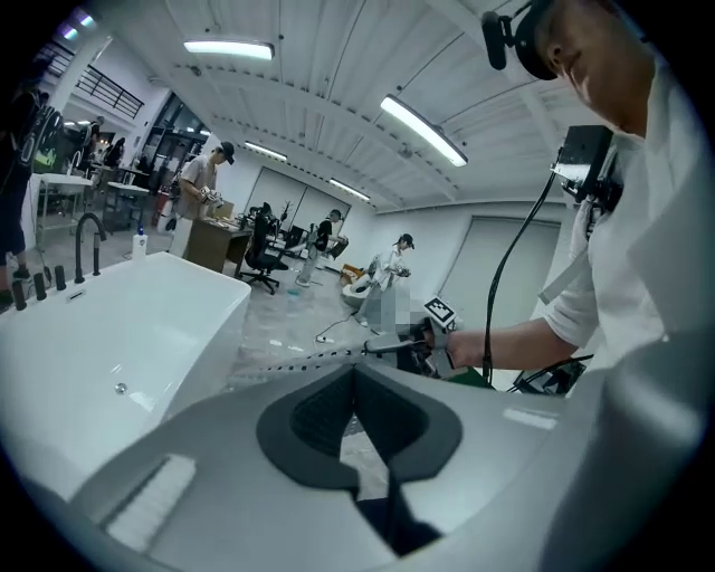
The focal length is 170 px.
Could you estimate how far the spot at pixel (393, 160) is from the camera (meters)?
Looks like 2.67 m.
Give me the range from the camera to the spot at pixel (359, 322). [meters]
About 2.73 m.
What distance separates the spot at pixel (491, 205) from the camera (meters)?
Roughly 2.18 m from the viewpoint.
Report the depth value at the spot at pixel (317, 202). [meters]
About 5.11 m.
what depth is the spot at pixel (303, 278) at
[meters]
That's 3.42 m.
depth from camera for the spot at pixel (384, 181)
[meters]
That's 3.70 m.
